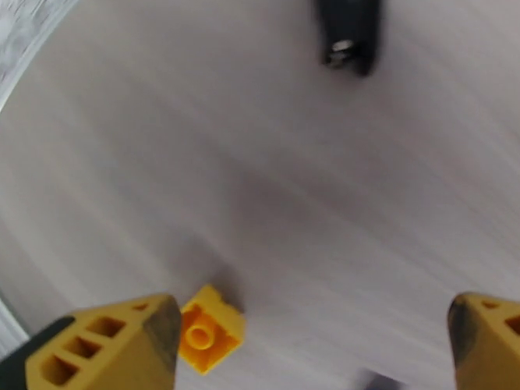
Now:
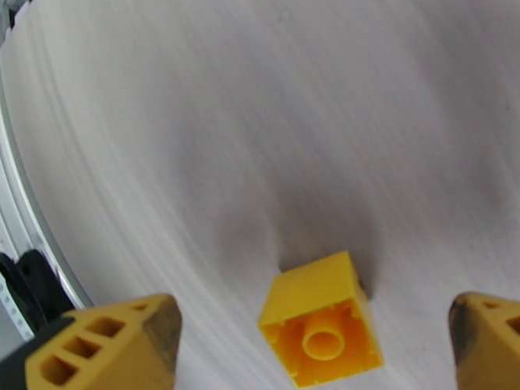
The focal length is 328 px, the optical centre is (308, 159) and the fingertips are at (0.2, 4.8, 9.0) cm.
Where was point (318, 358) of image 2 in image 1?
[200, 348]
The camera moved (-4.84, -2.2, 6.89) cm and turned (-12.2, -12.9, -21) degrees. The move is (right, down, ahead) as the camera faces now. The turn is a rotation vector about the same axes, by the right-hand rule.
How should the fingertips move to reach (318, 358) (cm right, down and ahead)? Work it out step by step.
In image 1: (200, 348)
Lens distortion: small
With the camera's turn undone = (200, 348) rotated by (12.2, 12.9, 21) degrees = (241, 226)
Disparity in y = 226 - 358 = -132 px
Pixels from centre = 226 - 159 = 67 px
Depth = (focal length * move down - pixels from centre * move ahead) / disparity = (328 * (-2.2) - 67 * 6.89) / (-132) = (-721.6 - 461.63) / (-132) = -1183.23 / (-132) = 9.0 cm
Right of the camera ≈ 0.3 cm
Down from the camera ≈ 6.3 cm
Offset = (right, down, depth) - fingertips = (0.3, 6.3, 9.0) - (0.2, 4.8, 9.0) = (0.1, 1.5, 0.0) cm
Between the fingers? maybe
